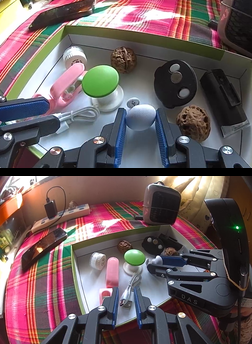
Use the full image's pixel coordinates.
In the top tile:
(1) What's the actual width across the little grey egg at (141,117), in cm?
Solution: 2.3 centimetres
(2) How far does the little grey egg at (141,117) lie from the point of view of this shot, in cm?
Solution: 10.7 centimetres
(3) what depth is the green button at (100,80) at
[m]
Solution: 0.118 metres
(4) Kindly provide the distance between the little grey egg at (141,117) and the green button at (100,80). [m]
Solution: 0.045 metres
